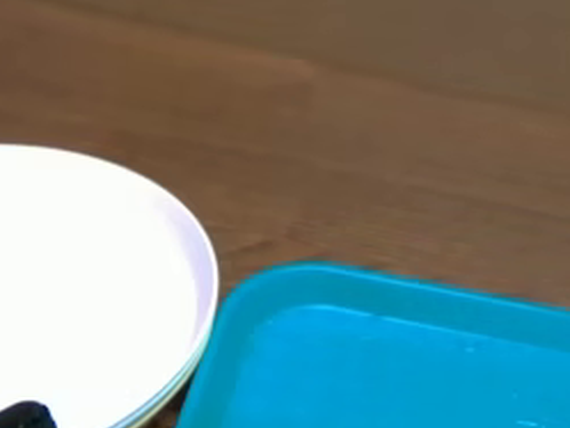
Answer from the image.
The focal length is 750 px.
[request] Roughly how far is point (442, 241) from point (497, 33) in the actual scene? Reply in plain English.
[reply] It comes to 9.0 inches.
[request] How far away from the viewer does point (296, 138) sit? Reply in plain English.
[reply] Roughly 19.3 inches from the viewpoint.
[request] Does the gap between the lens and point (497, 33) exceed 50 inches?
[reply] Nope.
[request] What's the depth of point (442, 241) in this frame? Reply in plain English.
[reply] Depth: 16.5 inches.
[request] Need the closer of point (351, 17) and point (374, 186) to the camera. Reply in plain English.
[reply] Point (374, 186) is closest.
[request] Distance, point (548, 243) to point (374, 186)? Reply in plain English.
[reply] It comes to 4.4 inches.
